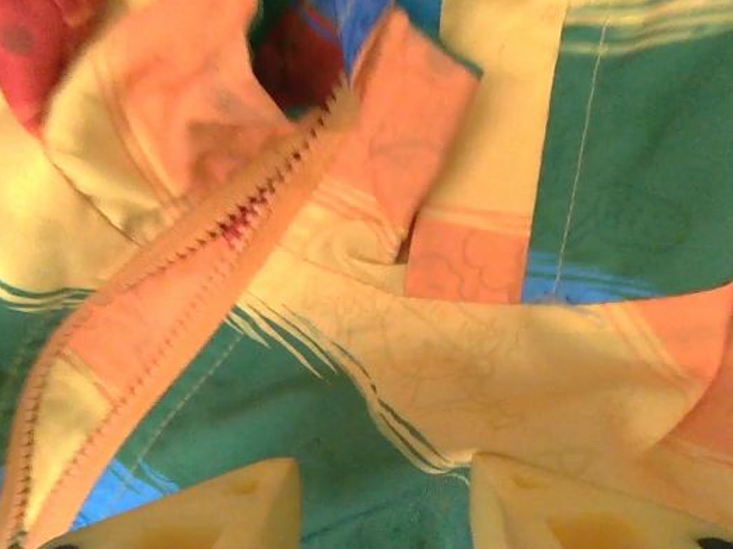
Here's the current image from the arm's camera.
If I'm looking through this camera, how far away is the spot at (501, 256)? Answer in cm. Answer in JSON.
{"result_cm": 11.2}
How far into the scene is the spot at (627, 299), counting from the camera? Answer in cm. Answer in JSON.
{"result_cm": 10.7}
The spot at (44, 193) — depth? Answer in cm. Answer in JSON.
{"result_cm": 11.4}
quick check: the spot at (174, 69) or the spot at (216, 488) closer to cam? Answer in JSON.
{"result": "spot at (216, 488)"}
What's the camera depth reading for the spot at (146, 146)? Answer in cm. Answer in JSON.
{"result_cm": 10.9}
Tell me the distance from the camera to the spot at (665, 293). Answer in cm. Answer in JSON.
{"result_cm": 10.5}
